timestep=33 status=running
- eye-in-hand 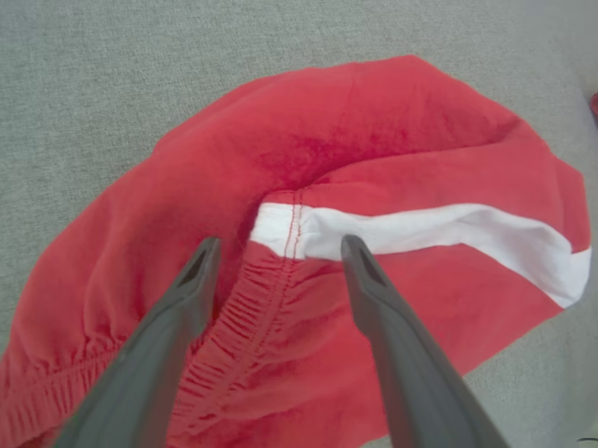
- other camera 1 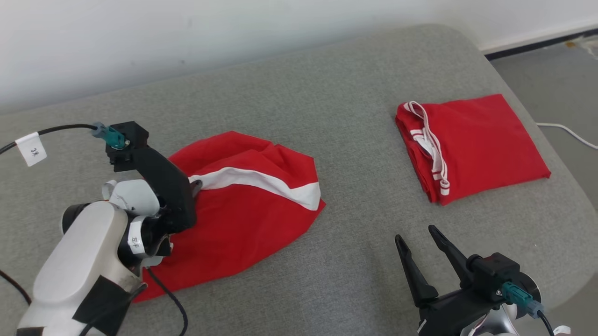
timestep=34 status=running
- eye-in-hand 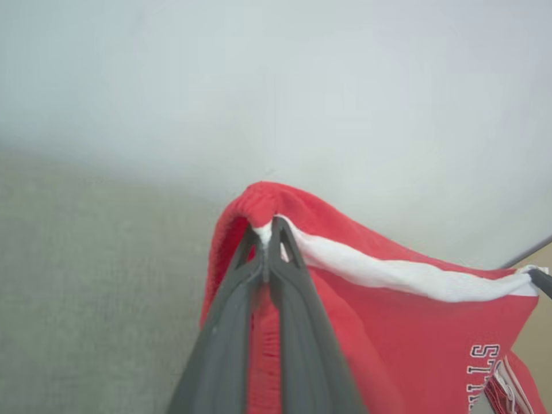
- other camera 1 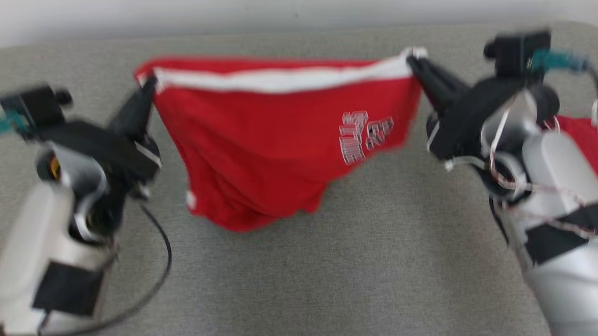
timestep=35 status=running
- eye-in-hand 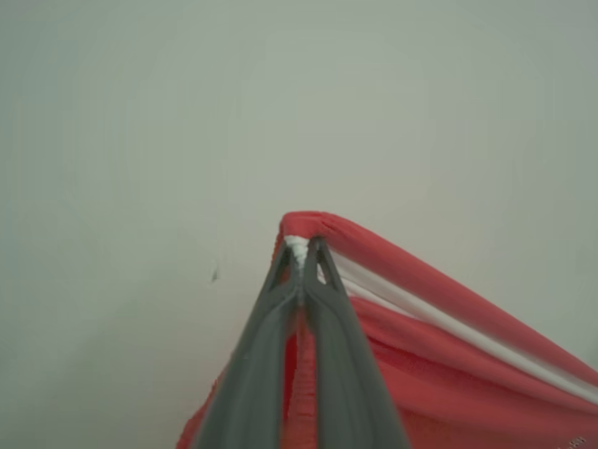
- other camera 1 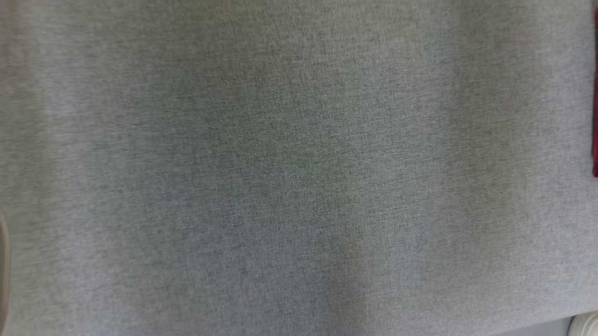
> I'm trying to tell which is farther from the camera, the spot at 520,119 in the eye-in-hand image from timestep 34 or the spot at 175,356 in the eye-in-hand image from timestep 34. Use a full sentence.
In terms of distance to the camera, between the spot at 520,119 in the eye-in-hand image from timestep 34 and the spot at 175,356 in the eye-in-hand image from timestep 34 the larger belongs to the spot at 520,119 in the eye-in-hand image from timestep 34.
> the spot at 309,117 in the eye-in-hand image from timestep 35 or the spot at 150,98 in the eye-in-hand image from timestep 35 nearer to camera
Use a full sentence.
Comparing how far the spot at 309,117 in the eye-in-hand image from timestep 35 and the spot at 150,98 in the eye-in-hand image from timestep 35 are from the camera, the nearer is the spot at 150,98 in the eye-in-hand image from timestep 35.
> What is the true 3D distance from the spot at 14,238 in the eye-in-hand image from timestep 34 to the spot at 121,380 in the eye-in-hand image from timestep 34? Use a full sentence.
Between the spot at 14,238 in the eye-in-hand image from timestep 34 and the spot at 121,380 in the eye-in-hand image from timestep 34, the distance is 139 millimetres.
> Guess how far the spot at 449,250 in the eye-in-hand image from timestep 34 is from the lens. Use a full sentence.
The spot at 449,250 in the eye-in-hand image from timestep 34 has a depth from the camera of 978 millimetres.
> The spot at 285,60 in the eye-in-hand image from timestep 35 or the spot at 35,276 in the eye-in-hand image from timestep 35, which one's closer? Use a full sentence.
Weighing the spot at 35,276 in the eye-in-hand image from timestep 35 against the spot at 285,60 in the eye-in-hand image from timestep 35 for camera distance, the nearer is the spot at 35,276 in the eye-in-hand image from timestep 35.
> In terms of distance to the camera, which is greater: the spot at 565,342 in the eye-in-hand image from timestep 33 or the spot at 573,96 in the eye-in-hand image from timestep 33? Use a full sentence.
Between the spot at 565,342 in the eye-in-hand image from timestep 33 and the spot at 573,96 in the eye-in-hand image from timestep 33, the object deeper in the scene is the spot at 573,96 in the eye-in-hand image from timestep 33.
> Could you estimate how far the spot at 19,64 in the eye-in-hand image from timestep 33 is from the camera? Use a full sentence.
Looking through the camera, the spot at 19,64 in the eye-in-hand image from timestep 33 is about 139 millimetres away.
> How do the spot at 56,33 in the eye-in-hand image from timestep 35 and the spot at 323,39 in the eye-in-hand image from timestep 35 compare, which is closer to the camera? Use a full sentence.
Looking at the spot at 56,33 in the eye-in-hand image from timestep 35 and the spot at 323,39 in the eye-in-hand image from timestep 35, the camera sits closer to the spot at 56,33 in the eye-in-hand image from timestep 35.
